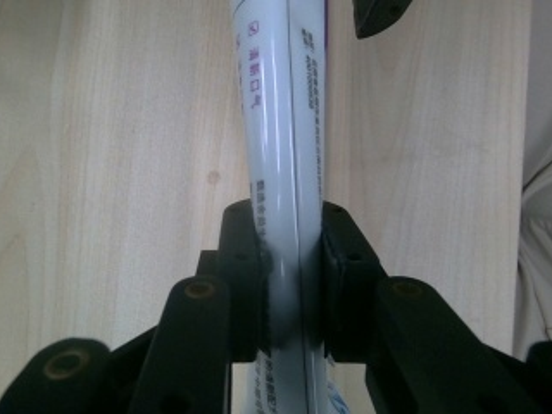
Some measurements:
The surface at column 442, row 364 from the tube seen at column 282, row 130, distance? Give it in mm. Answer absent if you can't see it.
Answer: 50 mm
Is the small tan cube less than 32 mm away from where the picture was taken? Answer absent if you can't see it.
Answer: absent
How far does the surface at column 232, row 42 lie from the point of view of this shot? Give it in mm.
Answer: 180 mm
